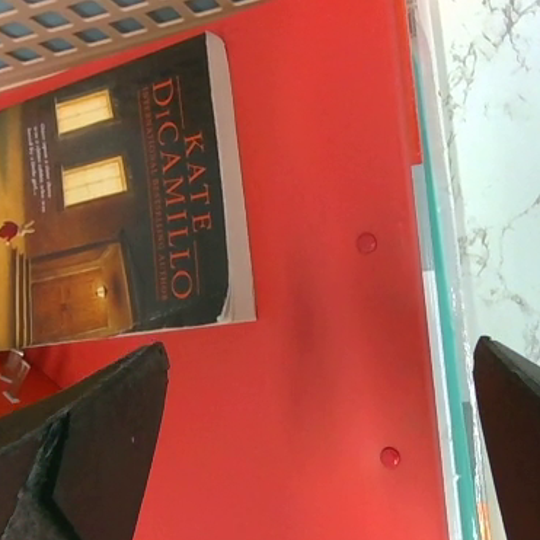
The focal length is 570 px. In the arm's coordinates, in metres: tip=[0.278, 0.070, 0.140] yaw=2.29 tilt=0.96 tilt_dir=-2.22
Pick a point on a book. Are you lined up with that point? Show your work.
Book: at (88, 203)
Going straight down, the gripper lands at: (377, 340)
Gap right in the image: about -0.142 m
Gap up in the image: about 0.064 m
Image right, in the arm's axes = (cos(yaw), sin(yaw)) = (cos(2.29), sin(2.29)) = (-0.659, 0.752)
Image up, in the arm's axes = (-sin(yaw), cos(yaw)) = (-0.752, -0.659)
Move = gap right * image right + gap up * image up = -0.142 * (-0.659, 0.752) + 0.064 * (-0.752, -0.659) = (0.045, -0.149) m
Goal = tip + move = (0.278, 0.070) + (0.045, -0.149) = (0.323, -0.079) m
Distance to move = sqrt(0.045^2 + (-0.149)^2) = 0.156 m
Lined up (within 0.02 m)? 0.156 >= 0.02, so no
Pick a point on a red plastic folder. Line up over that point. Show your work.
Red plastic folder: at (278, 526)
Going straight down, the gripper lands at: (377, 340)
Gap right in the image: about -0.047 m
Gap up in the image: about -0.082 m
Image right, in the arm's axes = (cos(yaw), sin(yaw)) = (cos(2.29), sin(2.29)) = (-0.659, 0.752)
Image up, in the arm's axes = (-sin(yaw), cos(yaw)) = (-0.752, -0.659)
Move = gap right * image right + gap up * image up = -0.047 * (-0.659, 0.752) + (-0.082) * (-0.752, -0.659) = (0.093, 0.019) m
Goal = tip + move = (0.278, 0.070) + (0.093, 0.019) = (0.371, 0.089) m
Distance to move = sqrt(0.093^2 + 0.019^2) = 0.095 m
Already lined up (within 0.02 m)? 0.095 >= 0.02, so no
